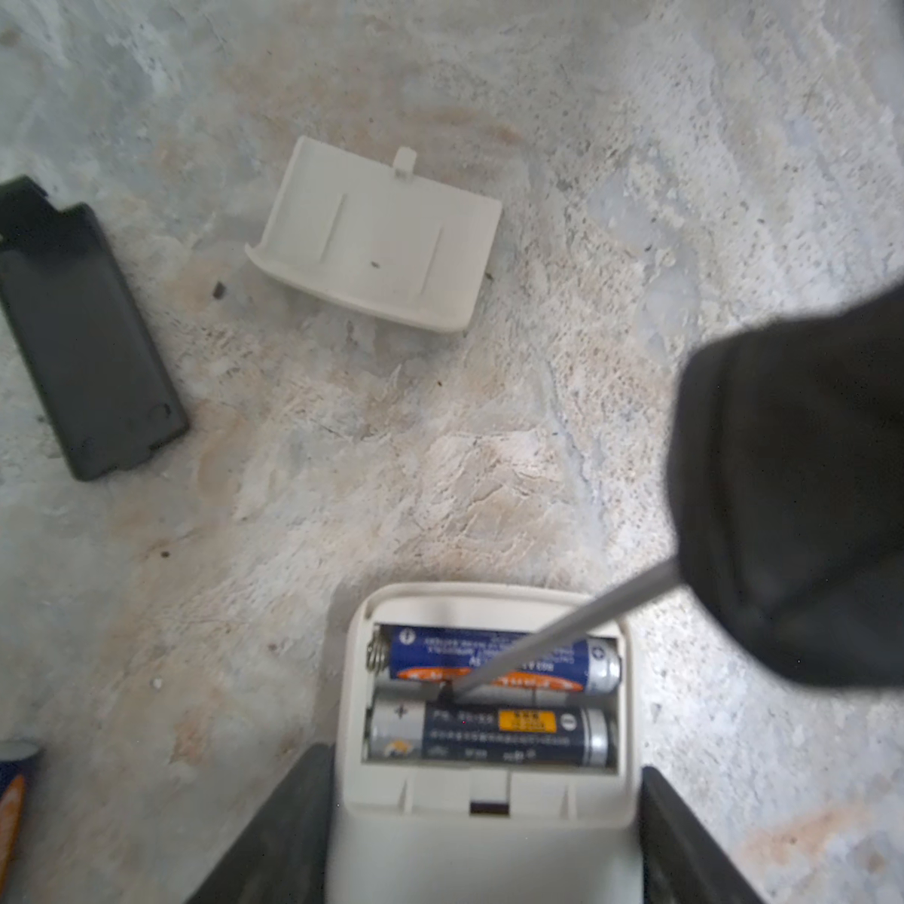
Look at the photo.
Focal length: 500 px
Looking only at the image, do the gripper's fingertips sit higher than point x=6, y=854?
yes
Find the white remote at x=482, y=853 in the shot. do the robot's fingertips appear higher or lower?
higher
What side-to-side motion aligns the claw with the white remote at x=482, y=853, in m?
right 0.003 meters
